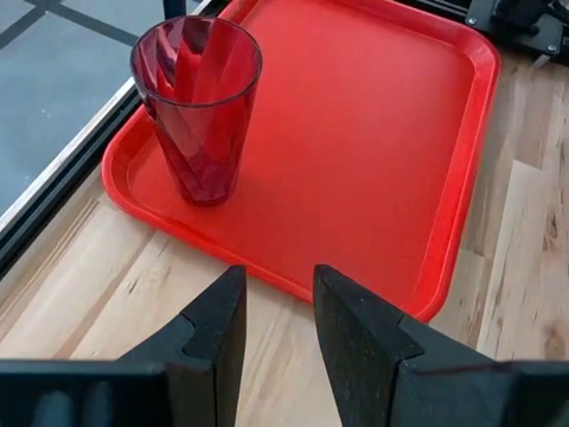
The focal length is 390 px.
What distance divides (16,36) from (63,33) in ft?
0.67

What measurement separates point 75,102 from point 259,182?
54.47 inches

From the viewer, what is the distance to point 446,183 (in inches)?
17.29

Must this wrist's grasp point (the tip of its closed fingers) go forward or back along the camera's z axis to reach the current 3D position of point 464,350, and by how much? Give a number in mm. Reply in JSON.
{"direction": "back", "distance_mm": 46}

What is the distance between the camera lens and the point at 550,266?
1.345ft

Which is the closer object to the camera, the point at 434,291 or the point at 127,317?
the point at 127,317

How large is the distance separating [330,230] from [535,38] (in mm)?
422

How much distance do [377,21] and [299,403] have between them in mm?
515

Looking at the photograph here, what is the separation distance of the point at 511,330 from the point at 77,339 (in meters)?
0.39

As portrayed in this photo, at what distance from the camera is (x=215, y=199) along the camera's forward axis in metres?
0.38

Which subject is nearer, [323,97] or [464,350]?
[464,350]

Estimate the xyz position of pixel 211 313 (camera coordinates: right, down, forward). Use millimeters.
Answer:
(-14, 19, 73)

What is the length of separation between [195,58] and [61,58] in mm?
1642

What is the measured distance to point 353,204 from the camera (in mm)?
411

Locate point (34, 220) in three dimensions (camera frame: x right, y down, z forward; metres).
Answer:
(-0.233, 0.006, 0.337)

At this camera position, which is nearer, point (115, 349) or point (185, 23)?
point (185, 23)

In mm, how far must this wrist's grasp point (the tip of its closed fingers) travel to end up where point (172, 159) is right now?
234

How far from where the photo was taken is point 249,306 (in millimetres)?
343

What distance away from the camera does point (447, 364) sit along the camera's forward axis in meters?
0.06

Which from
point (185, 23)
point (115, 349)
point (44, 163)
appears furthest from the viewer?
point (44, 163)

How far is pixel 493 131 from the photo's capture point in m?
0.49

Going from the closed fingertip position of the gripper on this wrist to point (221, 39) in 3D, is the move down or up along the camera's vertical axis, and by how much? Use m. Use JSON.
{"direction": "up", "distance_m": 0.151}

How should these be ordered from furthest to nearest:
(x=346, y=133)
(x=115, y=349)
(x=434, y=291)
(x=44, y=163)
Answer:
(x=44, y=163)
(x=346, y=133)
(x=434, y=291)
(x=115, y=349)

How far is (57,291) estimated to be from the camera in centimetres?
32.1

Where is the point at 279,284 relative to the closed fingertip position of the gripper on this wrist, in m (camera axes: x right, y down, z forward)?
(-0.005, 0.041, 0.225)

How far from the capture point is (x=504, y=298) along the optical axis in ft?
1.26

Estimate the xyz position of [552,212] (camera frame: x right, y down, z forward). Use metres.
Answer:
(0.292, 0.000, 0.444)
